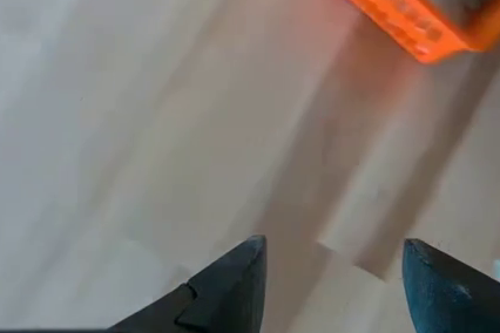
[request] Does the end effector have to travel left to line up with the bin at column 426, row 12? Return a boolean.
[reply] false
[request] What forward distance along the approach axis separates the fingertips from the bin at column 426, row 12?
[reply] The forward distance from the fingertips along the gripper's pointing direction to the bin at column 426, row 12 is 8.6 centimeters.
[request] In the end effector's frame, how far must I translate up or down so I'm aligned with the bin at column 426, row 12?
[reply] The TCP, moving up or down in gripper coordinates to center on the bin at column 426, row 12, needs to go 7.3 centimeters up.
